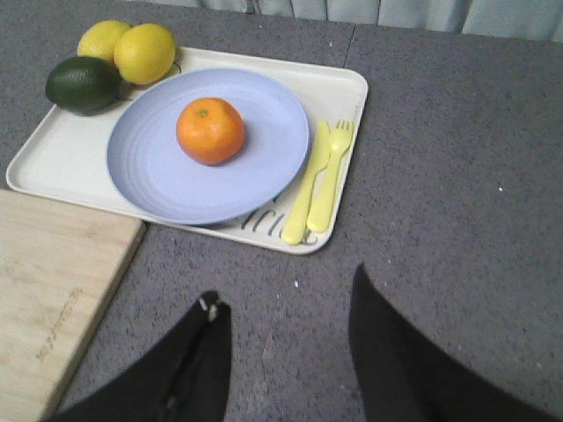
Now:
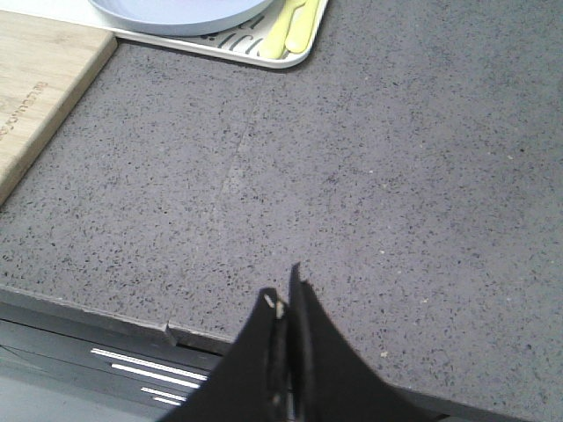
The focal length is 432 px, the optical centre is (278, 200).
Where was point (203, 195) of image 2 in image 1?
[229, 417]
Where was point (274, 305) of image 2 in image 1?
on the gripper
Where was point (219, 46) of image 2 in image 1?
[242, 226]
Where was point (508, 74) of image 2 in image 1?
[537, 251]
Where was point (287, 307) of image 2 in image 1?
on the gripper
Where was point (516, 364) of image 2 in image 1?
out of view
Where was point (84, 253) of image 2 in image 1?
out of view
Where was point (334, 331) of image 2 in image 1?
on the gripper
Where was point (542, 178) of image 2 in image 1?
out of view
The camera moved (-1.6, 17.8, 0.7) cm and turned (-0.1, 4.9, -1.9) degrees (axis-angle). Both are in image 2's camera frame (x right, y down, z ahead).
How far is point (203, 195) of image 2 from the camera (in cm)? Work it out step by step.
In image 1: (229, 417)
Lens distortion: small
Without the rotation = (229, 417) rotated by (0.1, -4.9, 1.9) degrees = (184, 417)
Parallax in y = 417 - 195 = 222 px
Pixels from centre = 417 - 200 = 217 px
Depth = (focal length * move down - pixels from centre * move ahead) / parallax = (432 * 17.8 - 217 * 0.7) / 222 = (7689.6 - 151.9) / 222 = 7537.7 / 222 = 34.0 cm
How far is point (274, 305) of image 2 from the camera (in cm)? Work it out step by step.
In image 1: it moves with the camera, so can't triangulate
Depth ~ 10.0 cm
